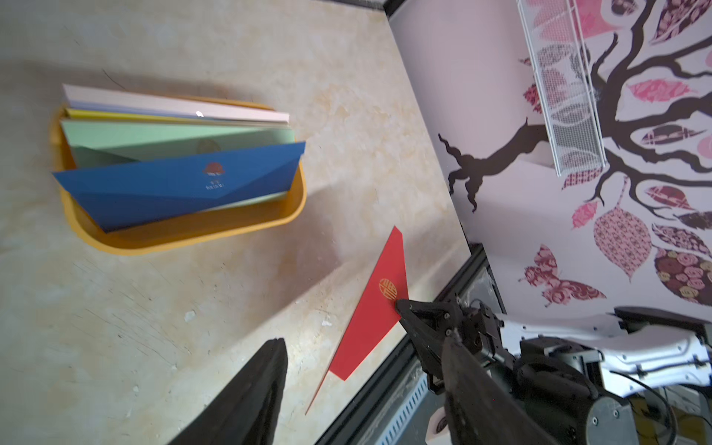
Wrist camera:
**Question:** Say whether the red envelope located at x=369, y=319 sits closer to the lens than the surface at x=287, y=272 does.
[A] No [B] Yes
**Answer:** [B]

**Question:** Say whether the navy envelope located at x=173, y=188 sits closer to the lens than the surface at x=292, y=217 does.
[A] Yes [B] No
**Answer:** [A]

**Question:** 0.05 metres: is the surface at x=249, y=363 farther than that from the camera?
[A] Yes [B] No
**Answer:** [A]

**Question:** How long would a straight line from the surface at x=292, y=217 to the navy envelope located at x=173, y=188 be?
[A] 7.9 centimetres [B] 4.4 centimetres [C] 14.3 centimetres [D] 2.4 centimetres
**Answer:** [C]

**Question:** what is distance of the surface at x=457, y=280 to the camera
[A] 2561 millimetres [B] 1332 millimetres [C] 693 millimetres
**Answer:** [C]

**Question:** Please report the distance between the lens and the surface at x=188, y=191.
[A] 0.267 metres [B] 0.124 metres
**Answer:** [A]

